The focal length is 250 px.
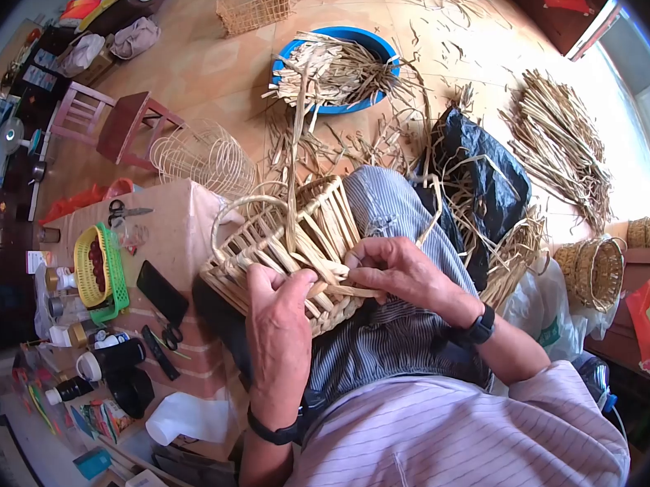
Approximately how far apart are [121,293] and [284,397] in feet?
1.681

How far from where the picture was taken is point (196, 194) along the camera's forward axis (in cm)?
49.3

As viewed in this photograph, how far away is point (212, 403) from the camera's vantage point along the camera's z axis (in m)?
0.454

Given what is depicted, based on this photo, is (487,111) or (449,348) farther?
(487,111)

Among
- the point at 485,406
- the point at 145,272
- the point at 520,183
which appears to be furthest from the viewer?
the point at 520,183

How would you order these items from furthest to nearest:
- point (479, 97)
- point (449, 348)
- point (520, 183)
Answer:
point (479, 97) > point (520, 183) > point (449, 348)

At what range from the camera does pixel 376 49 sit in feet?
2.470

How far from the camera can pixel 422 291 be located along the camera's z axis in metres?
0.278

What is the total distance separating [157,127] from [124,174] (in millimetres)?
460

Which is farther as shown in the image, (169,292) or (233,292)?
(169,292)

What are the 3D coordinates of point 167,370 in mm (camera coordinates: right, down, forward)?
(-371, 299, 458)

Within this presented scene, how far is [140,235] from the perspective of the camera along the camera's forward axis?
1.578 feet

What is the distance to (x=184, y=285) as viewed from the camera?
468 millimetres

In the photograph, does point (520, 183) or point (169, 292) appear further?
point (520, 183)

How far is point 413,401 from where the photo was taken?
0.846 feet

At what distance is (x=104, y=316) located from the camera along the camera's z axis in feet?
1.506

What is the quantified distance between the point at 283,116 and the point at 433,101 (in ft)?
1.960

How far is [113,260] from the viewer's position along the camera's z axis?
18.38 inches

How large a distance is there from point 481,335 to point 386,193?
0.827 feet

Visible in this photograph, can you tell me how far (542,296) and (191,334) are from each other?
1.125m

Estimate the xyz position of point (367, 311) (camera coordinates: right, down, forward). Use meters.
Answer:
(0.068, 0.109, 0.395)

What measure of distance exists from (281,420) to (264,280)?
16.4 cm

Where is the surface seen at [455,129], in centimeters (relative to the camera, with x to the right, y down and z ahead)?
(42.1, -36.8, 67.6)
